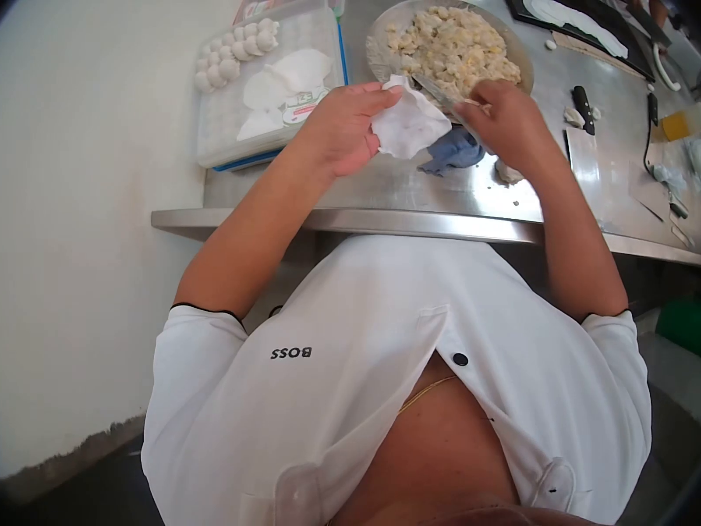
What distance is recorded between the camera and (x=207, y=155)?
424 mm

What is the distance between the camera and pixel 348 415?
5.43 inches

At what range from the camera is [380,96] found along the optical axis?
0.220m

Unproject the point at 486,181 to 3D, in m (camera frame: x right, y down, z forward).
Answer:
(0.246, -0.144, 0.424)

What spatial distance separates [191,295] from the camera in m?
0.264

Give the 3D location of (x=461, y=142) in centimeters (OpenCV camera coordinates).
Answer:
(19.7, -21.0, 41.2)

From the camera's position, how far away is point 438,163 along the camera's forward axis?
0.428 m

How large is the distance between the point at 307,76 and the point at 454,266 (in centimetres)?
37.5

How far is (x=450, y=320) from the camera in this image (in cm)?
18.9

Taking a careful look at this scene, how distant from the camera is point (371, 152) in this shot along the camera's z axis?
277mm

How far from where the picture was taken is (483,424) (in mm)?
130

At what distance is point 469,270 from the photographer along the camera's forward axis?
9.63 inches

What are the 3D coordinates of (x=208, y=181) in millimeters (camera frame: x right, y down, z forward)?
(-324, -184, 533)
